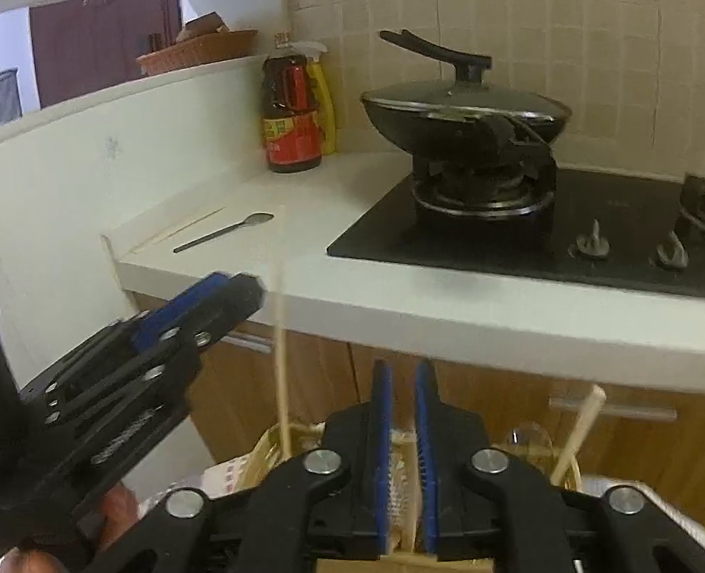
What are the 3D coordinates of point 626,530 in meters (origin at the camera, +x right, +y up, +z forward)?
(0.044, -0.041, 0.054)

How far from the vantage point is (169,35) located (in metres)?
1.05

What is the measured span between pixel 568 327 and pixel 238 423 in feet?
1.84

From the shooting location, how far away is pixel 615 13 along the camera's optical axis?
60.1 cm

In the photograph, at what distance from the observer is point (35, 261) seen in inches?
19.22

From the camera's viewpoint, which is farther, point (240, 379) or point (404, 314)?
point (240, 379)

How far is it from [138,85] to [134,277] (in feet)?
1.00

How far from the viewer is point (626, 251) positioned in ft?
1.45

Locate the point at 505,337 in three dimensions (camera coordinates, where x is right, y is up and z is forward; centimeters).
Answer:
(13.7, -4.7, 37.8)

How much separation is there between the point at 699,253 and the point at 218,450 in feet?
2.94

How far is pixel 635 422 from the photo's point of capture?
0.37 m

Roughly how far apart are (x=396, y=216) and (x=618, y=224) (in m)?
0.31

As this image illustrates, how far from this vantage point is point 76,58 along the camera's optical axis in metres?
1.23

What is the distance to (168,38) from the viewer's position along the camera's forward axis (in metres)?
1.05

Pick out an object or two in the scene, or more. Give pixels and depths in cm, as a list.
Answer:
- spoon [226,230]: 64.2 cm

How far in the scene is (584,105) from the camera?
725mm

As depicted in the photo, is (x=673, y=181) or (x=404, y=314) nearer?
(x=404, y=314)

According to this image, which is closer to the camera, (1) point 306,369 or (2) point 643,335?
(2) point 643,335
